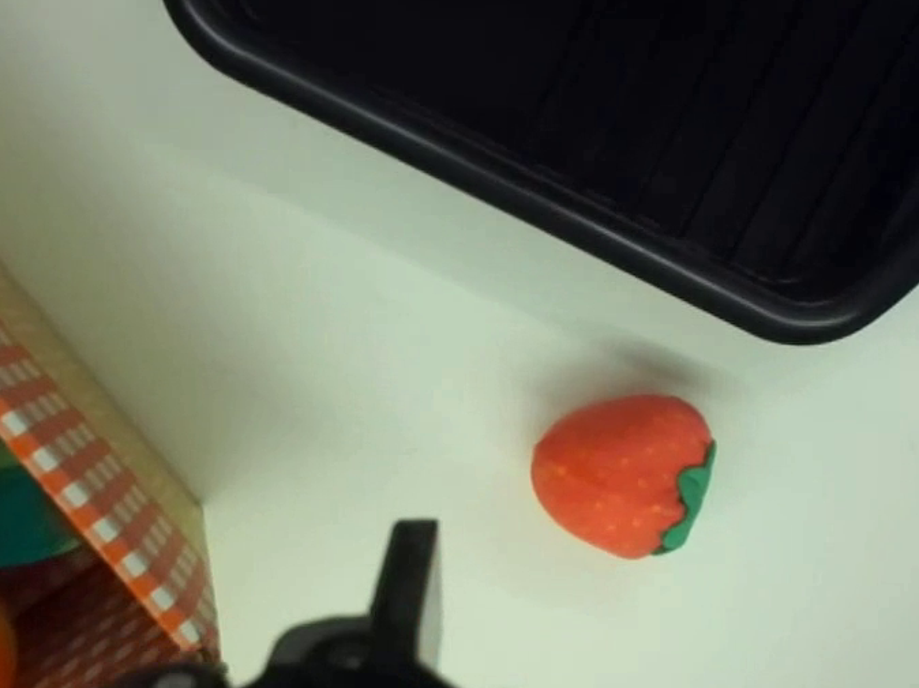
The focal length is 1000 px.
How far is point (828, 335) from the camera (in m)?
0.302
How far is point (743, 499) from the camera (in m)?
0.341
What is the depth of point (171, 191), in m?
0.313
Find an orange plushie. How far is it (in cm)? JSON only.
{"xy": [625, 454], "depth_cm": 29.3}
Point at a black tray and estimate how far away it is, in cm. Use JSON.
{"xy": [734, 100], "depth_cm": 30.5}
